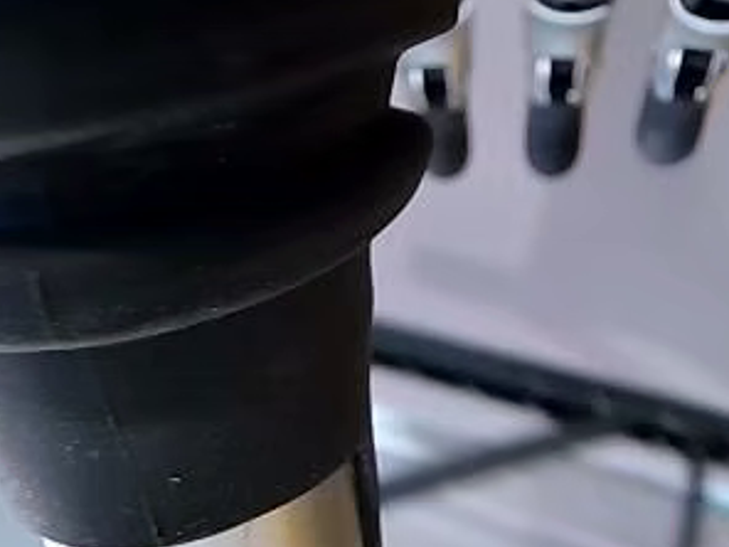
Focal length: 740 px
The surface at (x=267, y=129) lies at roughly 6.3 centimetres from the camera.
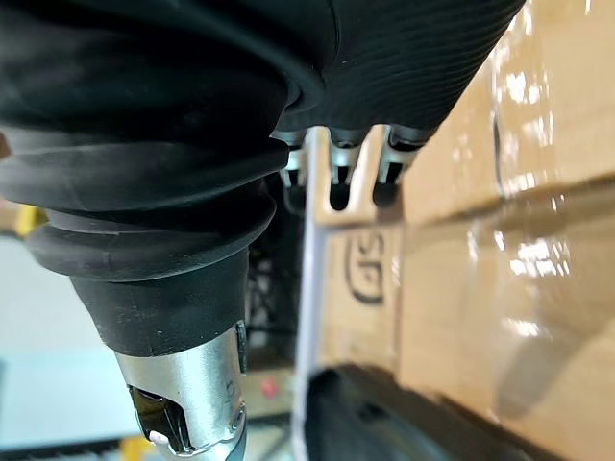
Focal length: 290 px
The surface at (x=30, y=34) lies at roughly 3.6 centimetres from the camera.
